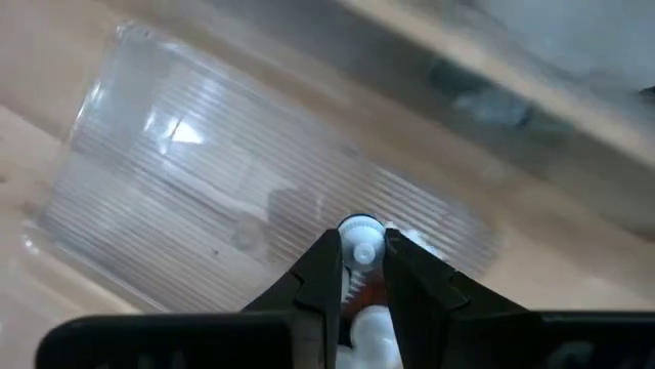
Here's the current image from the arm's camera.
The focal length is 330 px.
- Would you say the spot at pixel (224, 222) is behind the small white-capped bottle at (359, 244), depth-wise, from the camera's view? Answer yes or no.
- yes
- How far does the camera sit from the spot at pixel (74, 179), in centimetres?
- approximately 16.7cm
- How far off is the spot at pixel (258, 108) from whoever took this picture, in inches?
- approximately 6.0in
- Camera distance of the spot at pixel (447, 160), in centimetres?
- approximately 14.5cm
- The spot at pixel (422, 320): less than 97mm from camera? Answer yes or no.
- yes
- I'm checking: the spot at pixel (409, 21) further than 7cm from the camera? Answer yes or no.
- yes
